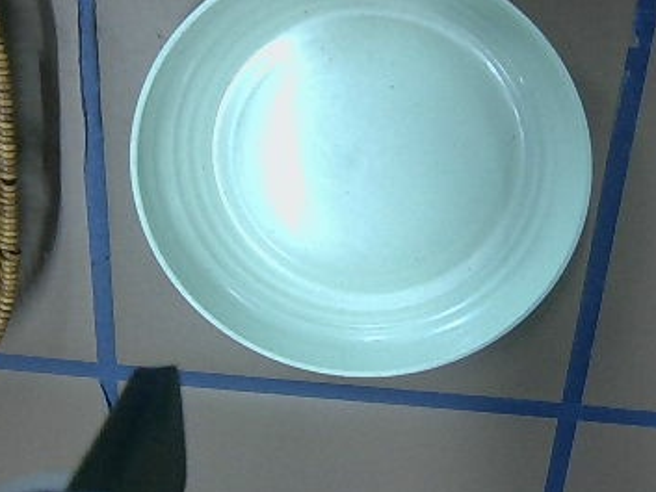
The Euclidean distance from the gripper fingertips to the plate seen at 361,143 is 23 centimeters.
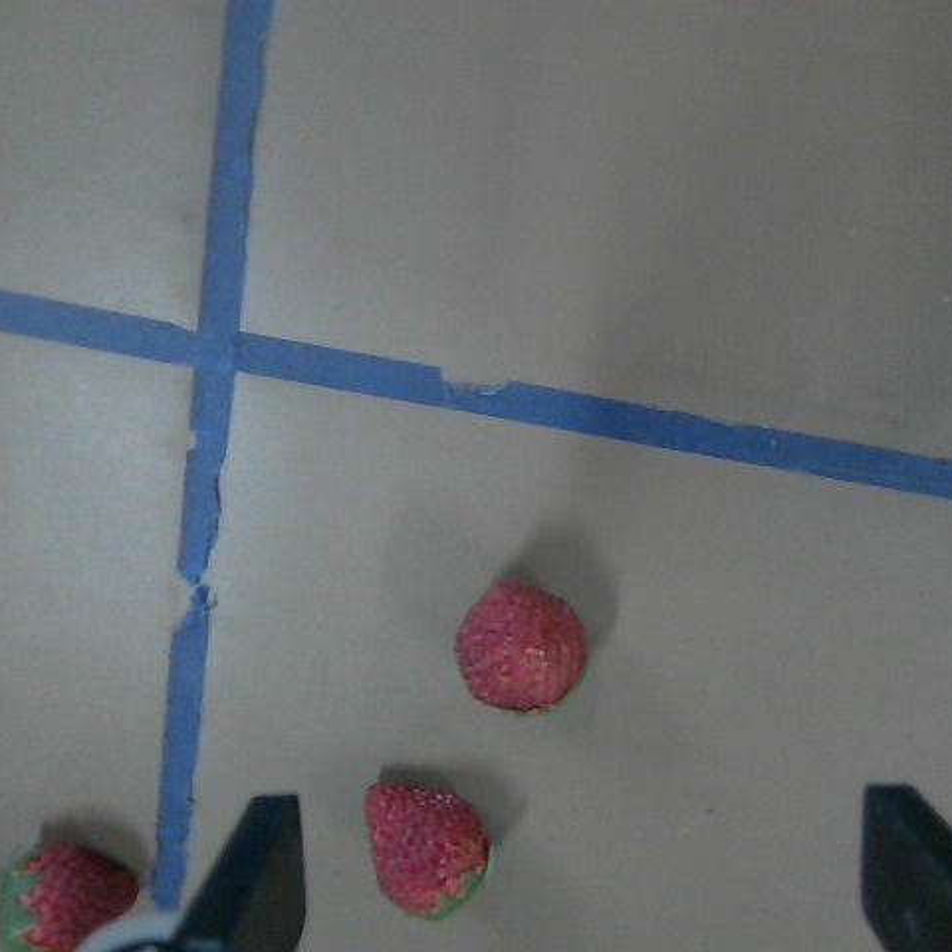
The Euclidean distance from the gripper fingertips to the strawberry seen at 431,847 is 9 centimeters.
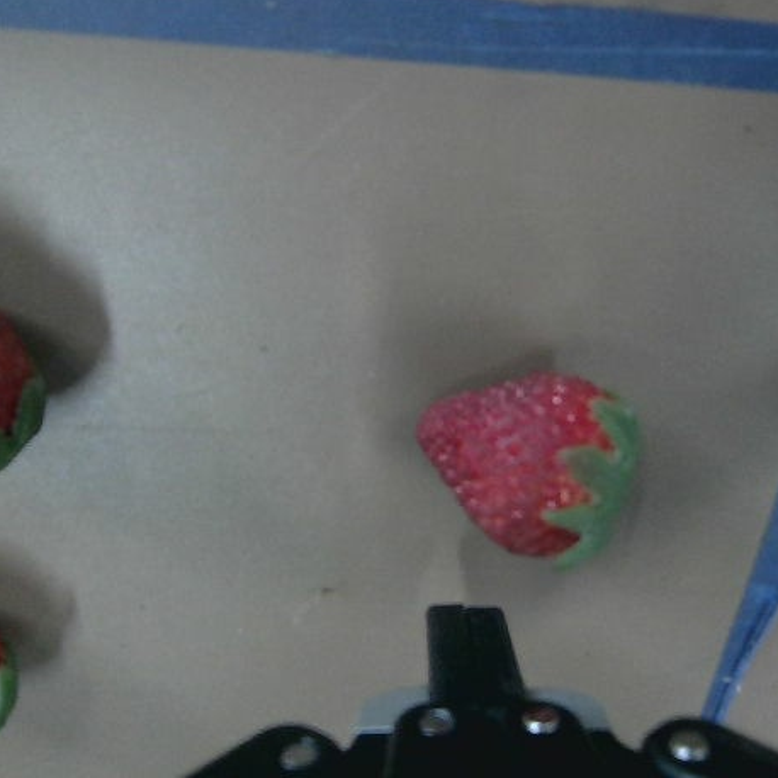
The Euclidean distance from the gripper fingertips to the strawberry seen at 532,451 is 6 centimeters.
